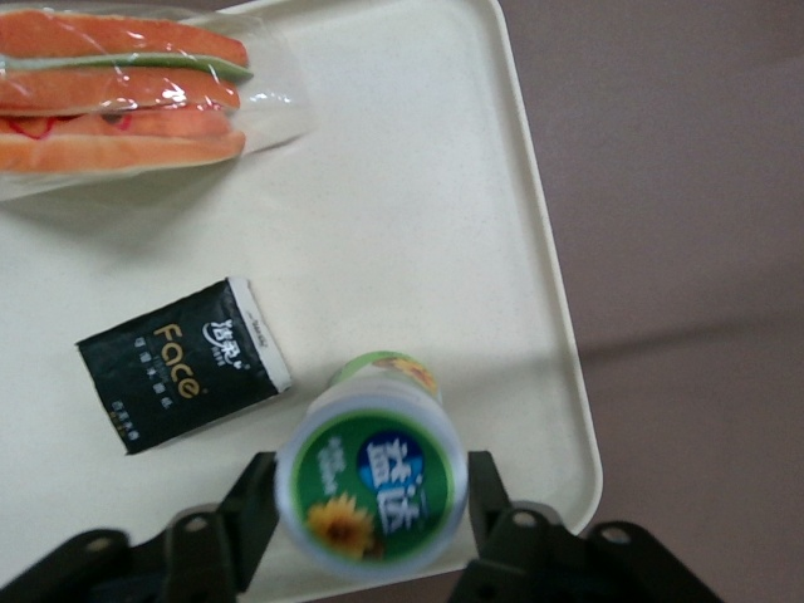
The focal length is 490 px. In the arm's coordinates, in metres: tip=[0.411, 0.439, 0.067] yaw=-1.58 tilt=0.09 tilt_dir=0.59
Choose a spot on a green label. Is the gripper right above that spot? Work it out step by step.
Green label: at (372, 484)
Where the gripper would land: (377, 468)
Error right in the picture ≈ 0.002 m
Error up in the picture ≈ 0.006 m (as if seen from straight overhead; perspective puts the point's pixel below the landing spot)
Picture right, in the arm's axes = (cos(yaw), sin(yaw)) = (cos(-1.58), sin(-1.58)) = (-0.009, -1.000)
Picture up, in the arm's axes = (-sin(yaw), cos(yaw)) = (1.000, -0.009)
Move = error right × picture right + error up × picture up = 0.002 × (-0.009, -1.000) + 0.006 × (1.000, -0.009) = (0.006, -0.002) m
Target = tip + move = (0.411, 0.439) + (0.006, -0.002) = (0.417, 0.437) m
Length of the move = √(0.006² + (-0.002)²) = 0.006 m
Lined up (within 0.02 m)? 0.006 < 0.02, so yes
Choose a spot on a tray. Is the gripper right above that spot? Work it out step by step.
Tray: at (416, 225)
Where the gripper would land: (377, 468)
Error right in the picture ≈ 0.011 m
Error up in the picture ≈ 0.084 m
Picture right, in the arm's axes = (cos(yaw), sin(yaw)) = (cos(-1.58), sin(-1.58)) = (-0.009, -1.000)
Picture up, in the arm's axes = (-sin(yaw), cos(yaw)) = (1.000, -0.009)
Move = error right × picture right + error up × picture up = 0.011 × (-0.009, -1.000) + 0.084 × (1.000, -0.009) = (0.084, -0.012) m
Target = tip + move = (0.411, 0.439) + (0.084, -0.012) = (0.495, 0.427) m
Length of the move = √(0.084² + (-0.012)²) = 0.085 m
Lined up (within 0.02 m)? 0.085 ≥ 0.02, so no
